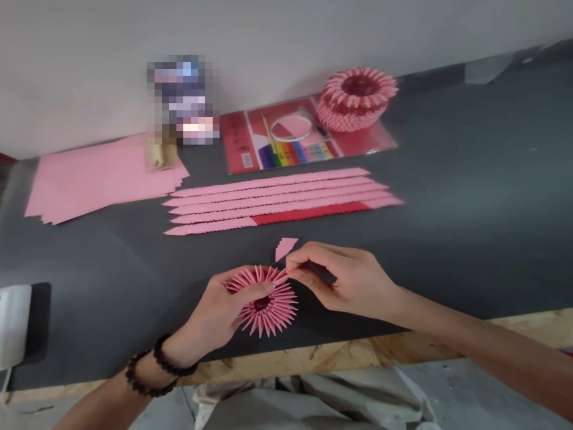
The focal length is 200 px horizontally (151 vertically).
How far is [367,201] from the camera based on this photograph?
354 mm

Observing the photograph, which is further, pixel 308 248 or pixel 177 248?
pixel 177 248

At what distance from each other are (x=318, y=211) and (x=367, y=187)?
97mm

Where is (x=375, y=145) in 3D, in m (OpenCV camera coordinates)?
(0.153, -0.164, 0.406)

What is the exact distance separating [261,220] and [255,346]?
0.23m

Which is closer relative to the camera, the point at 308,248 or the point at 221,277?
the point at 308,248

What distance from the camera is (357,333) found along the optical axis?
0.914 ft

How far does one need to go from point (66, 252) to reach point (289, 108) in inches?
22.76

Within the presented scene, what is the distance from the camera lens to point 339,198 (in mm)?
352

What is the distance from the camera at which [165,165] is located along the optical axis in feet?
1.15

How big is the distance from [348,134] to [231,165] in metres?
0.23

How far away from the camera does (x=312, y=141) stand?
0.40 meters

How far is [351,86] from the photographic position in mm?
398

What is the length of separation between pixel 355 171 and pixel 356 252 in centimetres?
22.7

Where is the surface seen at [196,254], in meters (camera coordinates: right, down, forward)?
(-0.145, 0.086, 0.293)

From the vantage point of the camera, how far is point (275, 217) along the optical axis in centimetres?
32.8

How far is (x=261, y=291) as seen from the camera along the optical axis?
21.2 cm

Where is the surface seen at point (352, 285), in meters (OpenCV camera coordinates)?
(0.059, 0.088, 0.201)

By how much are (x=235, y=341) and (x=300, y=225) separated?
0.776 ft

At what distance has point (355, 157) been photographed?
0.40 metres
